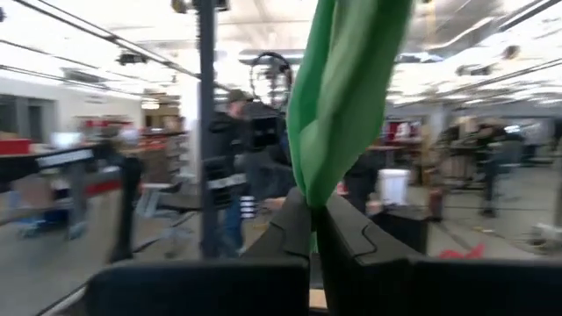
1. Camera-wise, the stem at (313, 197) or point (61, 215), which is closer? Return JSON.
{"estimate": "stem at (313, 197)"}
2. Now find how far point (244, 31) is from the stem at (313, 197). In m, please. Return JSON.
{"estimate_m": 4.97}
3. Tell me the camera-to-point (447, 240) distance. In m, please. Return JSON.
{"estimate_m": 3.33}
